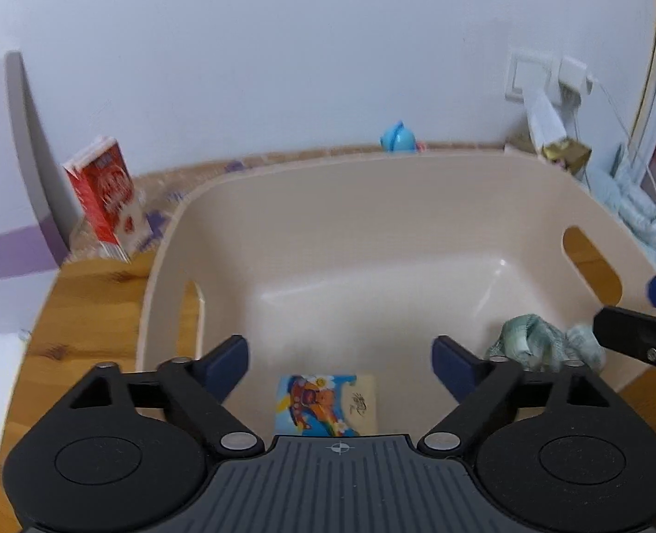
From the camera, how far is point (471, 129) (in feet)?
1.681

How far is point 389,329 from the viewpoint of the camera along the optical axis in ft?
0.900

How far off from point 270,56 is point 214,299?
0.355 meters

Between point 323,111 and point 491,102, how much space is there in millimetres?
281

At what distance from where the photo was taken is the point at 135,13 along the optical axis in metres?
0.324

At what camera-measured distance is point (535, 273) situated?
0.925ft

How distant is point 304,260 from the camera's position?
0.294 meters

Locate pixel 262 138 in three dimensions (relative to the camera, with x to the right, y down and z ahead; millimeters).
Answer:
(-102, -196, 497)

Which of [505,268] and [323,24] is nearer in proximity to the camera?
[505,268]

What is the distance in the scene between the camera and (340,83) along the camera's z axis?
17.67 inches

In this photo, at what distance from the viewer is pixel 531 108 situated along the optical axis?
1.304 ft

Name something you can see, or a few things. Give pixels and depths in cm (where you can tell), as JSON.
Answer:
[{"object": "blue toy", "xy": [400, 138], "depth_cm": 40.9}, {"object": "beige plastic bin", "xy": [388, 214], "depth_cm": 27.5}, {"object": "crumpled green-white cloth", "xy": [534, 342]}, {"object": "colourful picture card", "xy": [326, 402], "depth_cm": 20.6}]

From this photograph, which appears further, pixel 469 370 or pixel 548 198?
pixel 548 198

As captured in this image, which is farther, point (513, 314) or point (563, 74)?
point (563, 74)

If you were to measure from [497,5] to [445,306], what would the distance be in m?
0.459

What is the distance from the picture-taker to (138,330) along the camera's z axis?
0.935ft

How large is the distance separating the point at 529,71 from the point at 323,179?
1.523 ft

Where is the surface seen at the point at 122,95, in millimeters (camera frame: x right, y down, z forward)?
(-316, -256, 408)
